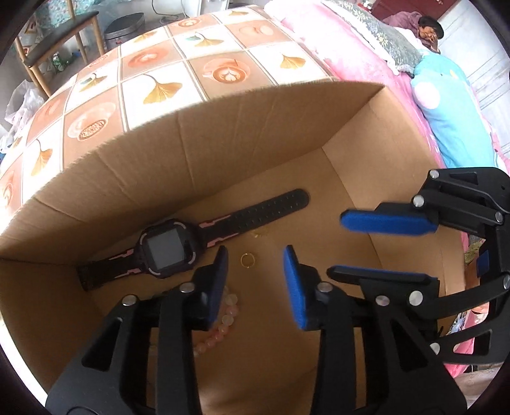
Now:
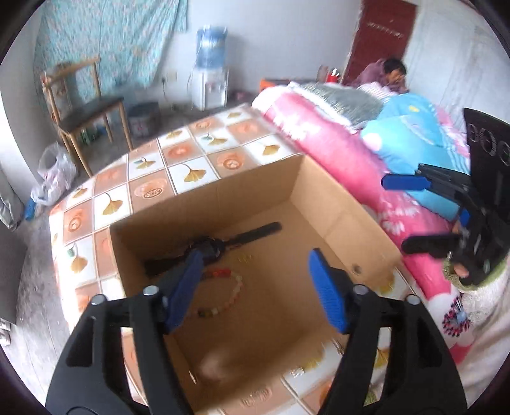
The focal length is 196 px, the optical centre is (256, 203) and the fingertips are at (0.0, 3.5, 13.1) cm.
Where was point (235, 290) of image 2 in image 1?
[226, 320]
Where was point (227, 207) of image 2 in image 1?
[216, 158]
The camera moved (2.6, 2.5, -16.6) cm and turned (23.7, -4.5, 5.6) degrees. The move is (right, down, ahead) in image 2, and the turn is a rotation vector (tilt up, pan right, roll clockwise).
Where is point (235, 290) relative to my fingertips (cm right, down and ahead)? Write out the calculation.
In image 1: (226, 320)
Lens distortion: large, but it mostly cancels out here
Without the rotation = (226, 320) rotated by (-23.7, 4.5, -5.6) degrees = (253, 479)
Disparity in y = 479 - 290 = 189 px
Pixels from centre = 479 - 203 = 276 px
Depth = (focal length * move down - pixels from centre * move ahead) / disparity = (196 * 2.5 - 276 * (-16.6)) / 189 = (490 - (-4581.6)) / 189 = 5071.6 / 189 = 26.8 cm
Right of the camera ≈ -3.1 cm
Down from the camera ≈ 12.7 cm
Offset = (right, down, depth) - fingertips = (-3.1, 12.7, 26.8) - (0.0, 3.5, 13.1) = (-3.1, 9.2, 13.7) cm
Would closing now pinch that exact spot? no
